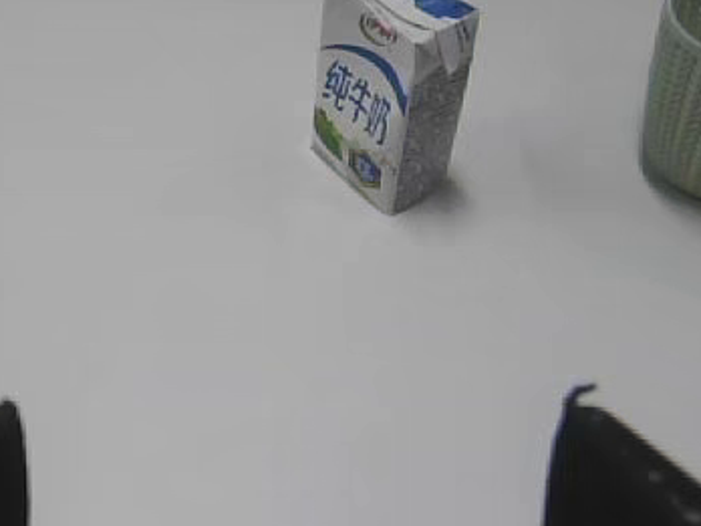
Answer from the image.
[request] Can you tell if the spot at pixel (x=663, y=142) is closer to the camera than the spot at pixel (x=129, y=520)?
[reply] Nope
[request] Can you tell if the spot at pixel (x=303, y=105) is closer to the camera than the spot at pixel (x=516, y=486)?
[reply] Nope
[request] Can you tell if the spot at pixel (x=450, y=464) is closer to the camera than the spot at pixel (x=184, y=186)?
[reply] Yep
[request] please estimate depth for the spot at pixel (x=25, y=121)
[reply] It's roughly 0.523 m from the lens.
[request] dist the spot at pixel (x=25, y=121) to the spot at pixel (x=184, y=186)?
[reply] Estimated: 0.102 m.
[request] The spot at pixel (x=450, y=464) is how far from the spot at pixel (x=129, y=520)?
[reply] That's roughly 0.128 m.
